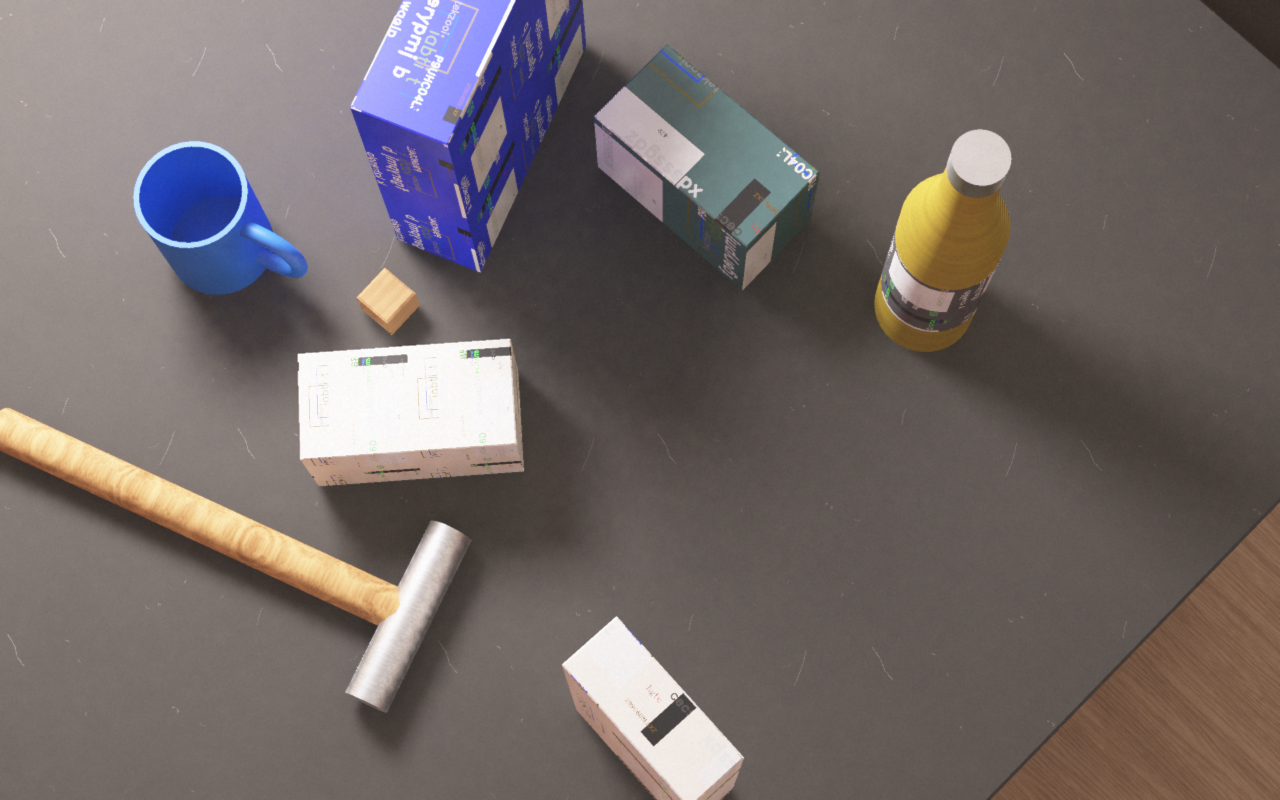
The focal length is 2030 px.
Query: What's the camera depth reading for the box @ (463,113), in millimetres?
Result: 1057 millimeters
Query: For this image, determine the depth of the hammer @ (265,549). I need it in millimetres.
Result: 1170 millimeters
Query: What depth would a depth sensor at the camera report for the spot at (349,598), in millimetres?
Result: 1163 millimeters
